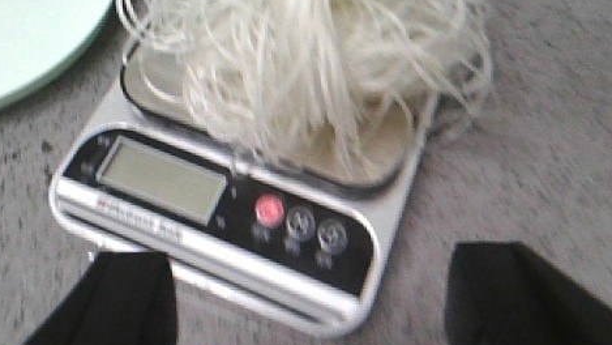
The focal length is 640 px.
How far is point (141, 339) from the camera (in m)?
0.088
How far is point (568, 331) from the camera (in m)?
0.084
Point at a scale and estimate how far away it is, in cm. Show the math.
Position in the image: (290, 241)
Edges: (86, 124), (397, 223)
Size in pixels = sqrt((397 - 86)**2 + (223 - 124)**2) = 326 px
True size ~ 14.9 cm
Depth = focal length * true size / size in pixels = 640 * 14.9 / 326 = 29.3 cm
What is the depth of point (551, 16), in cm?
36.8
